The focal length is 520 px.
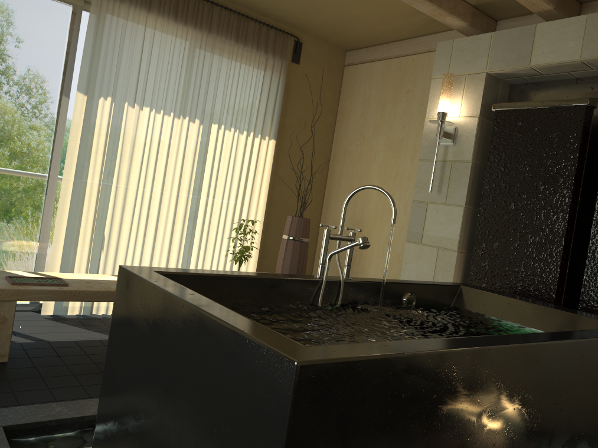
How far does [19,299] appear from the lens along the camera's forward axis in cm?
278

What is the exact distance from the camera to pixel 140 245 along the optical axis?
4.11m

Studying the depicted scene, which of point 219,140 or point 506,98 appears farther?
point 219,140

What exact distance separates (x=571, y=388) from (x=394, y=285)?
995mm

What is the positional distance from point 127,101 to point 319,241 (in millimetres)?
2258

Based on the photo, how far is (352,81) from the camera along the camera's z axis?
506 cm

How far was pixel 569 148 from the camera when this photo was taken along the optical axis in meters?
3.06

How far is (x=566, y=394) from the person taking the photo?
71.5 inches

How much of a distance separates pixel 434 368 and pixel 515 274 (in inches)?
84.9

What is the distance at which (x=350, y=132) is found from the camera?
5016mm

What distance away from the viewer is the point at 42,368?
2795mm

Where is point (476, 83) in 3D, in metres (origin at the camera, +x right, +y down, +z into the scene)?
(1.22, -0.97, 3.58)

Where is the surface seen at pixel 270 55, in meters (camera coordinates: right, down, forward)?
(-0.25, -1.49, 4.60)

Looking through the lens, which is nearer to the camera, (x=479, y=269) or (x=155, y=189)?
(x=479, y=269)

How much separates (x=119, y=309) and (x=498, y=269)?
2.42 metres

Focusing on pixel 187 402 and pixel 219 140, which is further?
pixel 219 140

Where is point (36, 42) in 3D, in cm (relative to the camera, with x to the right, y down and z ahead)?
(-185, -128, 367)

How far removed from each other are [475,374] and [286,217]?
3.60m

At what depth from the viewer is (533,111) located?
3258 mm

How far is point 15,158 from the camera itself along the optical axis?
12.1 ft

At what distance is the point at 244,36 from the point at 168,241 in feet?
6.07

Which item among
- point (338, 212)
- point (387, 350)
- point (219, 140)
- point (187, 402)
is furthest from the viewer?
point (338, 212)

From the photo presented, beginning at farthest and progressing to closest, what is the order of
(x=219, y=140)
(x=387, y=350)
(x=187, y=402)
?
1. (x=219, y=140)
2. (x=187, y=402)
3. (x=387, y=350)
